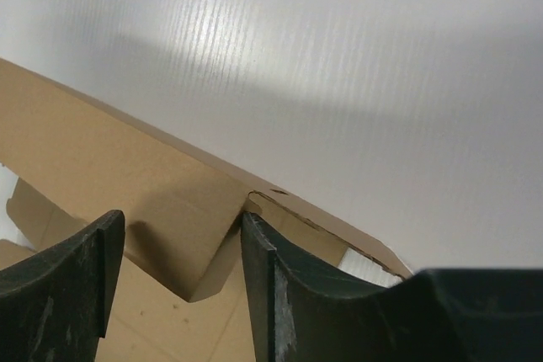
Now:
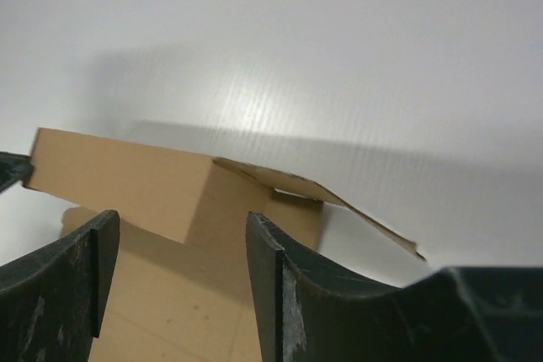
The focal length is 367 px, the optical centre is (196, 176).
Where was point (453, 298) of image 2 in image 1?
on the gripper
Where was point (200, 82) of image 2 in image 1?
[166, 15]
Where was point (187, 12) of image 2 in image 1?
out of view
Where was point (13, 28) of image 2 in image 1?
out of view
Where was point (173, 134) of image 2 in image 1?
[138, 86]
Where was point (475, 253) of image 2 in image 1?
[533, 222]
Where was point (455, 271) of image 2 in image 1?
on the gripper
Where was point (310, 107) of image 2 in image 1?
[315, 41]
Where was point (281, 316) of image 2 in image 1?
on the gripper
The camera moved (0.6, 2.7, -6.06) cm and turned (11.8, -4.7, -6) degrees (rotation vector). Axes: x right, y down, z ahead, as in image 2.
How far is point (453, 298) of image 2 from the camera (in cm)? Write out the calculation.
Same point in image 1: it moves with the camera, so can't triangulate
Estimated depth: about 3.4 cm
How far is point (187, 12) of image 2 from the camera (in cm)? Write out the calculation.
Same point in image 1: out of view, so can't triangulate
Estimated depth: about 36.5 cm
